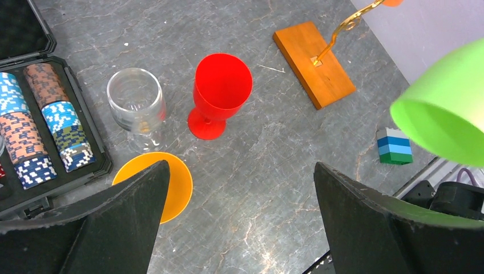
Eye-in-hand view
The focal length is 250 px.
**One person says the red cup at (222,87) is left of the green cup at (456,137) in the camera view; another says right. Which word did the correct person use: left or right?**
Left

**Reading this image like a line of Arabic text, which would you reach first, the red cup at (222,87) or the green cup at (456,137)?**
The green cup

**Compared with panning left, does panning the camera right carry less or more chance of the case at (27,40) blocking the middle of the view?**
Less

